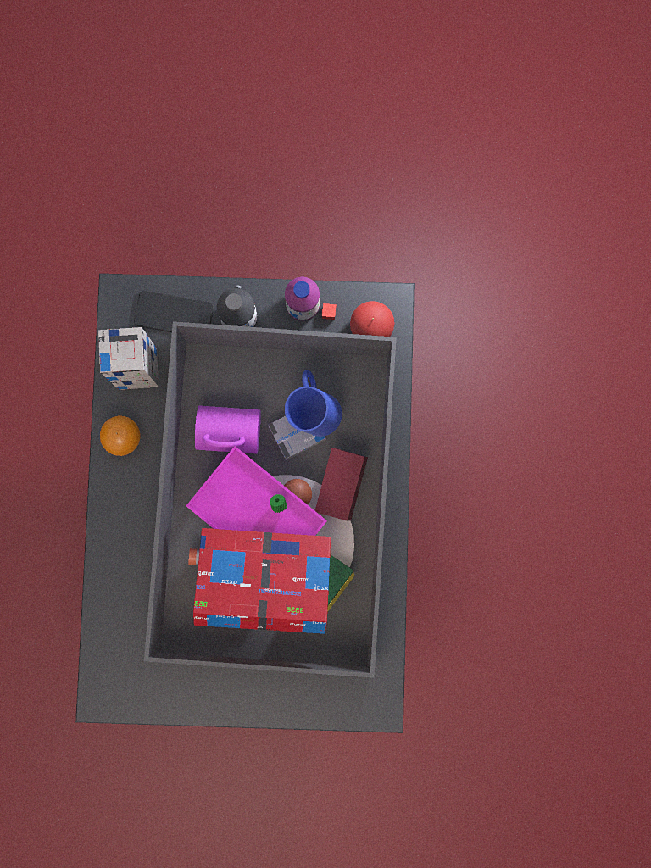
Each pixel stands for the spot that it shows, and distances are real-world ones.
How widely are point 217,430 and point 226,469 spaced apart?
0.08 meters

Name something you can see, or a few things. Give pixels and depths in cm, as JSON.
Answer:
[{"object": "phone", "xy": [169, 310], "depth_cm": 249.7}, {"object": "box", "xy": [262, 581], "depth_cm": 226.6}]

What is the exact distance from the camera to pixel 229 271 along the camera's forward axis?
3.16 m

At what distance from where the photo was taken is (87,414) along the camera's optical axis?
3122 mm

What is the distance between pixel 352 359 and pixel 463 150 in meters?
0.94

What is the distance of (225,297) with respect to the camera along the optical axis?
238.5 cm

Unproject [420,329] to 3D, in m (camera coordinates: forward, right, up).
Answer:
(3.147, 0.228, 0.252)

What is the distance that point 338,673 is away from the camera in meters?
2.26

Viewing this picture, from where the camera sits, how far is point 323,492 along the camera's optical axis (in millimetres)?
2412

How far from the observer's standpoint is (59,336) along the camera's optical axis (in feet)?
10.31

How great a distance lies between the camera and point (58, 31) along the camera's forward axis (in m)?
3.23

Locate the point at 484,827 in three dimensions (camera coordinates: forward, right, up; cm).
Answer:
(301.4, 36.7, -90.9)

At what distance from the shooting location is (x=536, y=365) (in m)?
3.14

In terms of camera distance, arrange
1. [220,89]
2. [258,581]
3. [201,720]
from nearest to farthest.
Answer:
[258,581], [201,720], [220,89]

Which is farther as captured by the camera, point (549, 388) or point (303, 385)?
point (549, 388)

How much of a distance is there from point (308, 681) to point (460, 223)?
127.9cm

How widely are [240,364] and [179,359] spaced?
0.14 metres

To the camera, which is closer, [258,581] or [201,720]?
[258,581]
